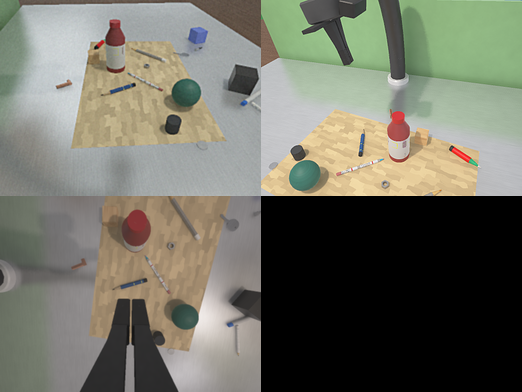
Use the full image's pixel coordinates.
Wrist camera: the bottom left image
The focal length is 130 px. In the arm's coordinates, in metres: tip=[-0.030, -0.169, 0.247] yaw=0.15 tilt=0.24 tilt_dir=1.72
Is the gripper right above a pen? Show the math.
Pen: at (157, 275)
Spot straight below the gripper: (131, 281)
Error right in the picture ≈ 0.070 m
Error up in the picture ≈ 0.019 m
Picture right, in the arm's axes = (cos(yaw), sin(yaw)) = (cos(0.15), sin(0.15)) = (0.989, 0.149)
Picture up, in the arm's axes = (-sin(yaw), cos(yaw)) = (-0.149, 0.989)
Move = error right × picture right + error up × picture up = 0.070 × (0.989, 0.149) + 0.019 × (-0.149, 0.989) = (0.066, 0.029) m
Goal = tip + move = (-0.030, -0.169) + (0.066, 0.029) = (0.036, -0.140) m
Distance to move = √(0.066² + 0.029²) = 0.072 m
Lined up (within 0.02 m)? 0.072 ≥ 0.02, so no
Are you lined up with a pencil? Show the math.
Pencil: at (131, 284)
Spot straight below the gripper: (131, 281)
Error right in the picture ≈ 0.001 m
Error up in the picture ≈ -0.005 m
Picture right, in the arm's axes = (cos(yaw), sin(yaw)) = (cos(0.15), sin(0.15)) = (0.989, 0.149)
Picture up, in the arm's axes = (-sin(yaw), cos(yaw)) = (-0.149, 0.989)
Move = error right × picture right + error up × picture up = 0.001 × (0.989, 0.149) + (-0.005) × (-0.149, 0.989) = (0.002, -0.005) m
Goal = tip + move = (-0.030, -0.169) + (0.002, -0.005) = (-0.028, -0.174) m
Distance to move = √(0.002² + (-0.005)²) = 0.005 m
Lined up (within 0.02 m)? 0.005 < 0.02, so yes
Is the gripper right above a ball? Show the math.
Ball: at (185, 316)
Spot straight below the gripper: (131, 281)
Error right in the picture ≈ 0.129 m
Error up in the picture ≈ -0.075 m
Picture right, in the arm's axes = (cos(yaw), sin(yaw)) = (cos(0.15), sin(0.15)) = (0.989, 0.149)
Picture up, in the arm's axes = (-sin(yaw), cos(yaw)) = (-0.149, 0.989)
Move = error right × picture right + error up × picture up = 0.129 × (0.989, 0.149) + (-0.075) × (-0.149, 0.989) = (0.139, -0.055) m
Goal = tip + move = (-0.030, -0.169) + (0.139, -0.055) = (0.109, -0.224) m
Distance to move = √(0.139² + (-0.055)²) = 0.149 m
Lined up (within 0.02 m)? 0.149 ≥ 0.02, so no
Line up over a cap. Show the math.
Cap: at (158, 338)
Spot straight below the gripper: (131, 281)
Error right in the picture ≈ 0.077 m
Error up in the picture ≈ -0.150 m
Picture right, in the arm's axes = (cos(yaw), sin(yaw)) = (cos(0.15), sin(0.15)) = (0.989, 0.149)
Picture up, in the arm's axes = (-sin(yaw), cos(yaw)) = (-0.149, 0.989)
Move = error right × picture right + error up × picture up = 0.077 × (0.989, 0.149) + (-0.150) × (-0.149, 0.989) = (0.099, -0.137) m
Goal = tip + move = (-0.030, -0.169) + (0.099, -0.137) = (0.069, -0.306) m
Distance to move = √(0.099² + (-0.137)²) = 0.169 m
Lined up already (within 0.02 m)? 0.169 ≥ 0.02, so no
